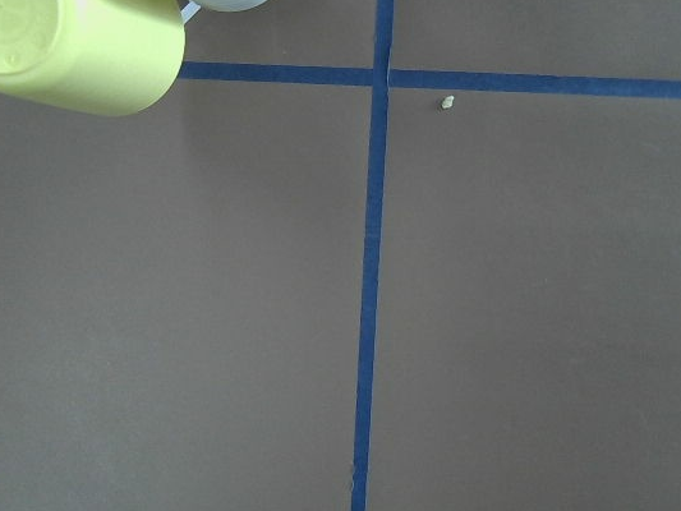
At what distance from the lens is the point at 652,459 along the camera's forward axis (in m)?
0.38

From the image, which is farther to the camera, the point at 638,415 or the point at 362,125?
the point at 638,415

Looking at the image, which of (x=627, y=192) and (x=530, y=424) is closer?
(x=627, y=192)

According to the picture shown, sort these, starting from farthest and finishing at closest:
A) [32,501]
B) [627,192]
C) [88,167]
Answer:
[32,501]
[88,167]
[627,192]

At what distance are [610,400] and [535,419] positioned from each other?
1.82 inches

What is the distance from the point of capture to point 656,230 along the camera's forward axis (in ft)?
1.14

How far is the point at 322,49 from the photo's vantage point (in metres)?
0.34

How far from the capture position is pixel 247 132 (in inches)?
13.86

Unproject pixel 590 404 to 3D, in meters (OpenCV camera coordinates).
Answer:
(0.156, 0.092, 0.373)

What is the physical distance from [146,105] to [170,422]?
0.743 feet

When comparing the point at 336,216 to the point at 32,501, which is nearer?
the point at 336,216

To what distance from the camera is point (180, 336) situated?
0.39 m

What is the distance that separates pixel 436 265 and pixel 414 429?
0.362ft

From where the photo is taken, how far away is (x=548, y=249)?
0.35 m

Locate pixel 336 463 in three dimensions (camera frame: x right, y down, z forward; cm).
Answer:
(-0.3, 13.8, 39.7)

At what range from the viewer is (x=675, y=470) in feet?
1.24

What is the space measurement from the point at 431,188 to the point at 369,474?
0.635 ft

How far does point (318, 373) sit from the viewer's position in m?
0.38

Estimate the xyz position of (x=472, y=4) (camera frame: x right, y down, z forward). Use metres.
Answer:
(0.073, -0.139, 0.326)

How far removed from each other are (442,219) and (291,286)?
102 millimetres

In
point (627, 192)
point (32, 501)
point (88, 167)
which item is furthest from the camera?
point (32, 501)

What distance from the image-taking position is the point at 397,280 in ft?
1.20

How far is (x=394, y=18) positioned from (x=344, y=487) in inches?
11.72
